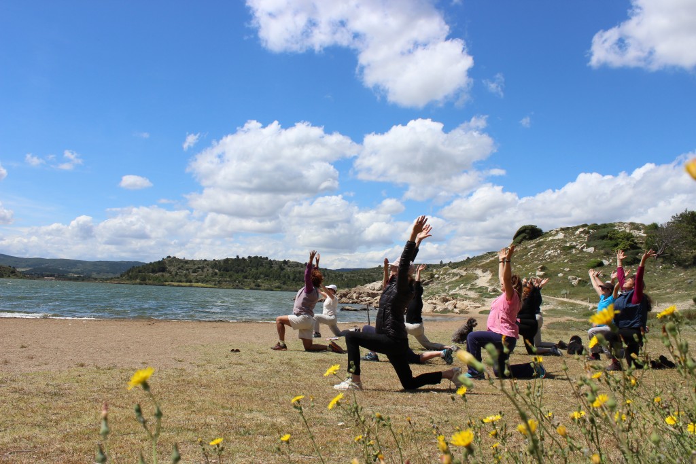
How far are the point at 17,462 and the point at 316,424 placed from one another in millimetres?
2339

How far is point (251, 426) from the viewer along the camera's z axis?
4.37 m

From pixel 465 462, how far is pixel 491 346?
30.0 inches

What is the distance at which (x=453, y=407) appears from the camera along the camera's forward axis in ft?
17.1

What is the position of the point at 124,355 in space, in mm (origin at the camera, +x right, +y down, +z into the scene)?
(-4347, 2408, 9117)

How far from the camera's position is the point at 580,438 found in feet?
12.6

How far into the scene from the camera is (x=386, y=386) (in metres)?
6.57

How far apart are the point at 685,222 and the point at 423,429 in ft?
163

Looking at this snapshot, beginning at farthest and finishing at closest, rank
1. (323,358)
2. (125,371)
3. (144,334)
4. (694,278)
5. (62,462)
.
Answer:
1. (694,278)
2. (144,334)
3. (323,358)
4. (125,371)
5. (62,462)

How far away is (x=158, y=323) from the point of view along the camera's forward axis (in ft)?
68.3

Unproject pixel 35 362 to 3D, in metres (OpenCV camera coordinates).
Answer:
(-5.27, 2.20, 7.88)

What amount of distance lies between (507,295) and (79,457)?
5327mm

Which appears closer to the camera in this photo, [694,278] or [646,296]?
[646,296]

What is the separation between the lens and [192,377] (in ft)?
22.2

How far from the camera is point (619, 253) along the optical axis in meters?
7.39

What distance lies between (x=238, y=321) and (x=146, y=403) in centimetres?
2002

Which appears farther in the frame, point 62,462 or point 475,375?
point 475,375

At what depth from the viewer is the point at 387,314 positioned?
5926mm

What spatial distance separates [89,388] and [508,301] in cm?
566

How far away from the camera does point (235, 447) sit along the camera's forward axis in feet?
12.5

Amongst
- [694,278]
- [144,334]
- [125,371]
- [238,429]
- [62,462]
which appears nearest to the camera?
[62,462]

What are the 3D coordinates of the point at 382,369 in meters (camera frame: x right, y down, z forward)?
(0.59, 2.38, 8.09)

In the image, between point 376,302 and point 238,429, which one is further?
point 376,302
